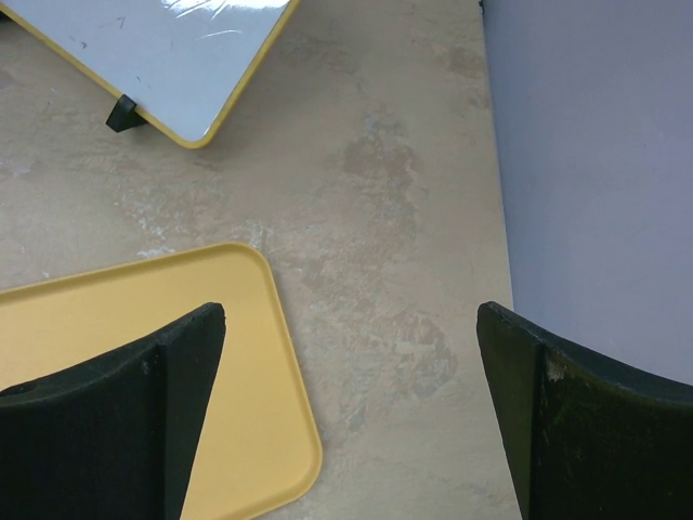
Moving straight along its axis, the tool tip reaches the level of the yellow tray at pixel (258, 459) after one centimetre.
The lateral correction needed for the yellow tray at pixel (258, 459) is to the left.
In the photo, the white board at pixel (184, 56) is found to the left of the gripper.
